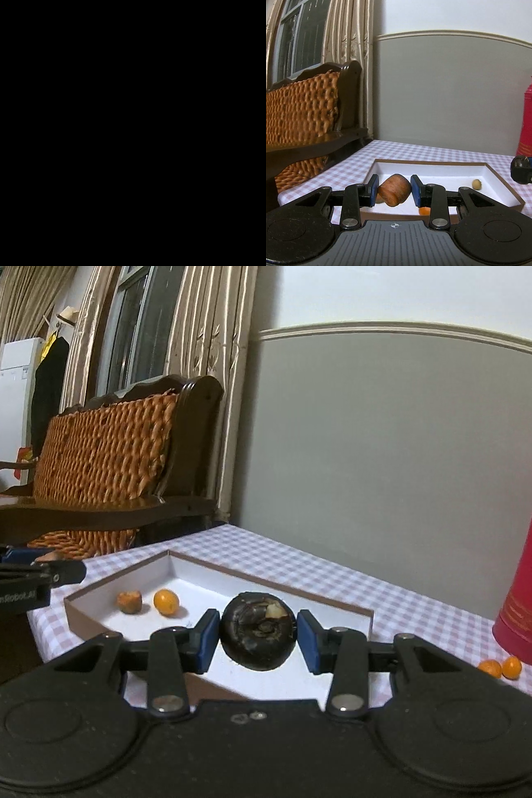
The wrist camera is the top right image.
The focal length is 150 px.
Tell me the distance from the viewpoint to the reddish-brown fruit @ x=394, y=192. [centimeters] 12.2
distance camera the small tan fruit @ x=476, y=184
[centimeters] 32.7
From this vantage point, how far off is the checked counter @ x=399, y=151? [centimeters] 60.9
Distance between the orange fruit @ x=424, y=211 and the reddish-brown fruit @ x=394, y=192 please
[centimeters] 16.2
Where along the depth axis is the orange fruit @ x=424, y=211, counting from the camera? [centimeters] 24.8
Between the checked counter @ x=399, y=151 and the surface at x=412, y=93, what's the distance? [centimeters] 28.8
